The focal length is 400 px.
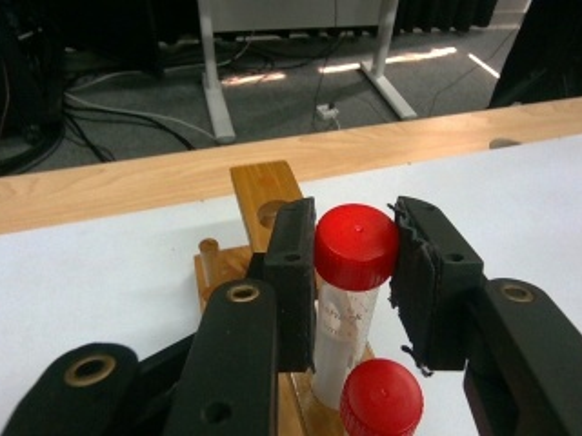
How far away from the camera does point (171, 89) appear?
1.673 metres

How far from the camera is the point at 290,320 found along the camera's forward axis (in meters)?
0.076

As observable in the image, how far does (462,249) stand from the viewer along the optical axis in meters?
0.074

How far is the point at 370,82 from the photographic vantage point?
1.781m

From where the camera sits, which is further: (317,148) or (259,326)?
(317,148)

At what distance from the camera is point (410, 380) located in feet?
0.341

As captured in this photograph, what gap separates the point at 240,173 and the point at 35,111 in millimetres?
1321

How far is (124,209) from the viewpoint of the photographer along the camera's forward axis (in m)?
0.353

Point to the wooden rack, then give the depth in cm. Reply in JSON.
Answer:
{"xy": [262, 189], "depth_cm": 22.1}

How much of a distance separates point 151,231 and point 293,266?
260 millimetres

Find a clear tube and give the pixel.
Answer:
(344, 318)

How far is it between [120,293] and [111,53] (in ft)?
5.218

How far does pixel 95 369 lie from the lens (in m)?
0.061

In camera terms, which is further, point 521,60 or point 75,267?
point 521,60

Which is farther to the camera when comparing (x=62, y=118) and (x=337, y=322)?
(x=62, y=118)

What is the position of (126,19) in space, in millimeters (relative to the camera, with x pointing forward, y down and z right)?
(1408, -692, -570)

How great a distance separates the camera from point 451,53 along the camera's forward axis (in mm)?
2068

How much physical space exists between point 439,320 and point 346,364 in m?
0.048

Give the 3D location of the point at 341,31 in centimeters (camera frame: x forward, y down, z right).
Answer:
(211.5, -100.7, 27.1)
